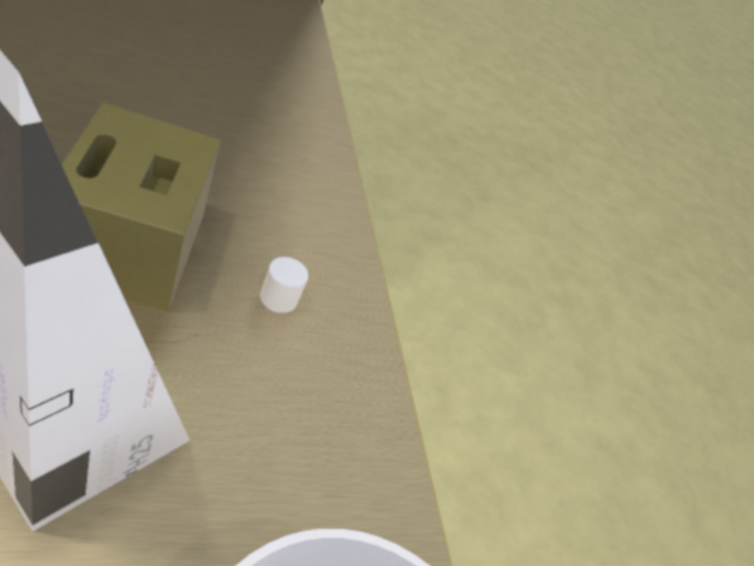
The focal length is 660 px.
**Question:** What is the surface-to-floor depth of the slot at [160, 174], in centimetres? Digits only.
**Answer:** 1.1

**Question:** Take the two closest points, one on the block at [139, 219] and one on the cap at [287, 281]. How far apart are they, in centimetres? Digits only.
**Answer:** 3.6

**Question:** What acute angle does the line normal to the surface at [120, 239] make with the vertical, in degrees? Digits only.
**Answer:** 90

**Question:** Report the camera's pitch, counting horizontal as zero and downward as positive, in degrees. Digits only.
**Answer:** 42

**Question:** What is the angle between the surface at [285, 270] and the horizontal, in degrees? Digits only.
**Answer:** 0

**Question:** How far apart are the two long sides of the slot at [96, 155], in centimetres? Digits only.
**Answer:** 0.8

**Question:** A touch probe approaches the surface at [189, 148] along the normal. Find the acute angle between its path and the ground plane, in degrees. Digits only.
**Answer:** 90

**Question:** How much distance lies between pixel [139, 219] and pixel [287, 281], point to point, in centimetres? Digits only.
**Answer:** 7.0

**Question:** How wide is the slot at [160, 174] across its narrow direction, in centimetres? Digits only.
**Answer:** 1.1

